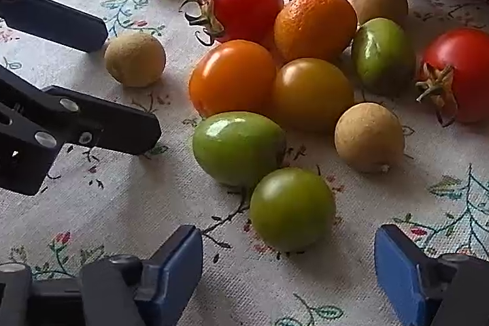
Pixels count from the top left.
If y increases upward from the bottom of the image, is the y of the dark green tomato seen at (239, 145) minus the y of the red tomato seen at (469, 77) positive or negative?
negative
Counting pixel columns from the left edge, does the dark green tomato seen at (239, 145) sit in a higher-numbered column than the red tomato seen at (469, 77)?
no
